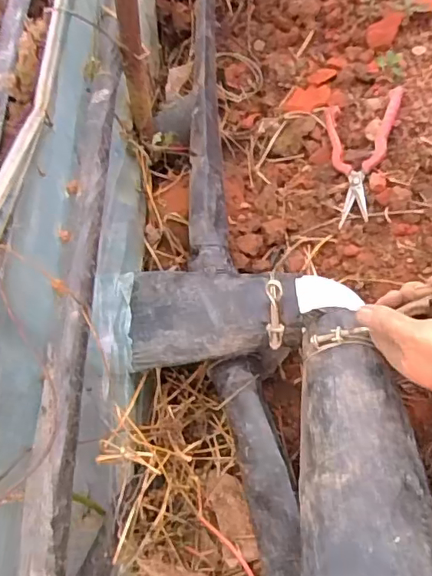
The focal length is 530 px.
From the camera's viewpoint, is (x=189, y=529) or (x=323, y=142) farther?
(x=323, y=142)

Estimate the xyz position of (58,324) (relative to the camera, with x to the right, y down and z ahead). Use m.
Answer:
(-0.135, 0.033, 0.455)

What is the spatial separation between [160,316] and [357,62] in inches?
18.94

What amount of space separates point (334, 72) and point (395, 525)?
0.615m

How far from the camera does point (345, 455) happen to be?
15.76 inches

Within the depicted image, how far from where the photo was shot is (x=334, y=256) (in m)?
0.649

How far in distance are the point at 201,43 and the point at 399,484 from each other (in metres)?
0.629

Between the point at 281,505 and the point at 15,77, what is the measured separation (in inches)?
27.82

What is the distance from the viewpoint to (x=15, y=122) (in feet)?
2.672

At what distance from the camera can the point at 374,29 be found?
776 millimetres

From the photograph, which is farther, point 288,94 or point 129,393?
point 288,94

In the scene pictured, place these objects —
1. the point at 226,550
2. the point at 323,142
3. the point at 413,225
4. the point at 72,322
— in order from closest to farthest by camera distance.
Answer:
the point at 72,322
the point at 226,550
the point at 413,225
the point at 323,142

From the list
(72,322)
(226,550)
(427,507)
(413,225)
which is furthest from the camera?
(413,225)

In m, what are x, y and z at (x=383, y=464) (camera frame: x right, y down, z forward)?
(0.128, 0.136, 0.391)

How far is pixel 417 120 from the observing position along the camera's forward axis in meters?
0.668

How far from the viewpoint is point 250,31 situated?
91.2cm

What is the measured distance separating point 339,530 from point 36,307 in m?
0.297

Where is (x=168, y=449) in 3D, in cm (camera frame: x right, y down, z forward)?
(-4.7, 16.1, 51.3)

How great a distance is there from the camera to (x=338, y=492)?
1.273 ft

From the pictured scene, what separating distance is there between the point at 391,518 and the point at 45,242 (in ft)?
1.201

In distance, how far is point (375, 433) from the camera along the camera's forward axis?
407 mm

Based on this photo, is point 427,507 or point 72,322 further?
point 72,322

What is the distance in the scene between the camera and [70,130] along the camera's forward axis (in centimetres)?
58.0
